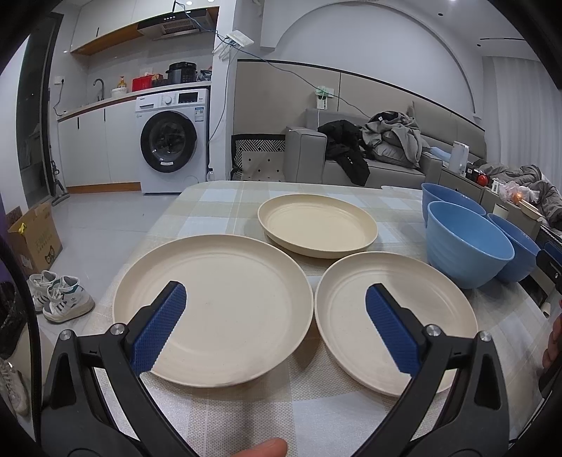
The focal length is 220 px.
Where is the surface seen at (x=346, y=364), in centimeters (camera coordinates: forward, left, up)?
(16.4, -6.9, -13.3)

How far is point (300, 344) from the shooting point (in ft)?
0.640

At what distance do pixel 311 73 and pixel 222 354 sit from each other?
2.684 meters

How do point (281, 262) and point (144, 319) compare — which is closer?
point (144, 319)

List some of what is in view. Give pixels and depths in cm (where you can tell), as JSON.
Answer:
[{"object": "cardboard box", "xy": [34, 232]}, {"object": "washing machine", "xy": [171, 140], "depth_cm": 181.8}]

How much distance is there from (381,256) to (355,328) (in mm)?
139

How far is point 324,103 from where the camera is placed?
86.84 inches

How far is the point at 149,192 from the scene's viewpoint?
78.76 inches

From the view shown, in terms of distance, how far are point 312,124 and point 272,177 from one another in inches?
33.61

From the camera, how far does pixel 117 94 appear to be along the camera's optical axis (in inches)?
65.87

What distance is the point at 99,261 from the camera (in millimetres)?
1040

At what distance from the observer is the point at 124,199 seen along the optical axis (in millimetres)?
1884

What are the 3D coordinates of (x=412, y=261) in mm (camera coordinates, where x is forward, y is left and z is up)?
(291, -223, -61)

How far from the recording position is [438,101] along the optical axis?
2.167 meters

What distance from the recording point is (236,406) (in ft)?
0.420

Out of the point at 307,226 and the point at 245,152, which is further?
the point at 245,152

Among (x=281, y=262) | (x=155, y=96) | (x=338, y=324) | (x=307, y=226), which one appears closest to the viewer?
(x=338, y=324)

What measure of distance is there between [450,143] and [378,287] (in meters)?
3.809
